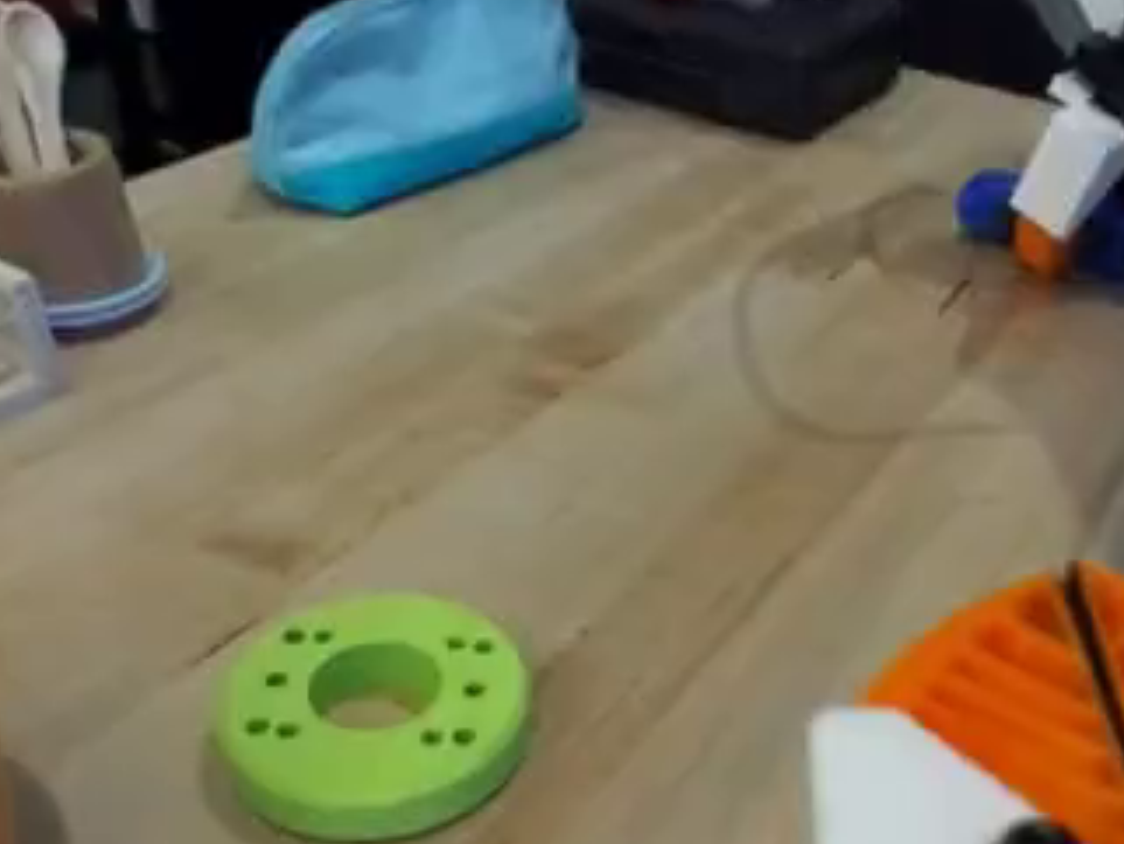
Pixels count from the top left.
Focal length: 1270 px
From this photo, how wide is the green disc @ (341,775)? 8.5 centimetres
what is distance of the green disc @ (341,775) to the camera 34.5 centimetres
